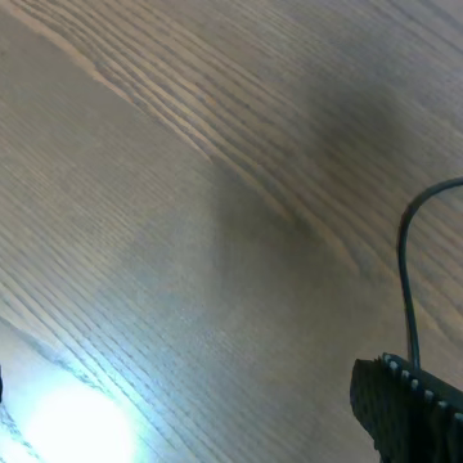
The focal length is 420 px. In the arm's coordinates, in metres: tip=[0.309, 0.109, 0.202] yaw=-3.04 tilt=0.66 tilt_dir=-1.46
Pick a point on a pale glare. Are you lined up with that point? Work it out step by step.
Pale glare: pixel (79, 430)
Where the gripper would land if lowered vertically: (178, 337)
Offset right in the image: about -0.070 m
Offset up in the image: about -0.065 m
Image right, in the arm's axes = (cos(yaw), sin(yaw)) = (cos(-3.04), sin(-3.04)) = (-0.995, -0.101)
Image up, in the arm's axes = (-sin(yaw), cos(yaw)) = (0.101, -0.995)
Move = offset right * image right + offset up * image up = -0.070 * (-0.995, -0.101) + (-0.065) * (0.101, -0.995) = (0.063, 0.072) m
Goal = tip + move = (0.309, 0.109) + (0.063, 0.072) = (0.372, 0.181) m
Length of the move = sqrt(0.063^2 + 0.072^2) = 0.096 m
Lined up (within 0.02 m)? 0.096 >= 0.02, so no
